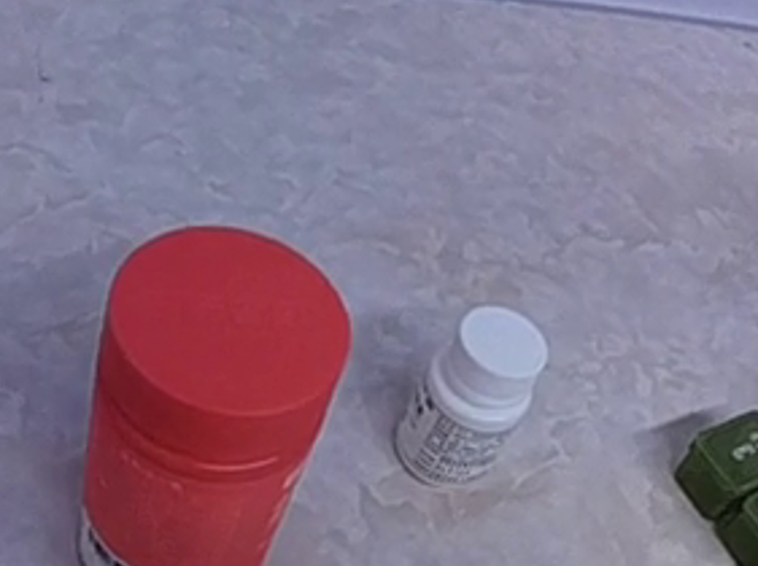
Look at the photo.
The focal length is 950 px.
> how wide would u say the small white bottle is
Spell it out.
thirty-one millimetres
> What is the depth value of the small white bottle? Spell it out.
two hundred seventy-nine millimetres
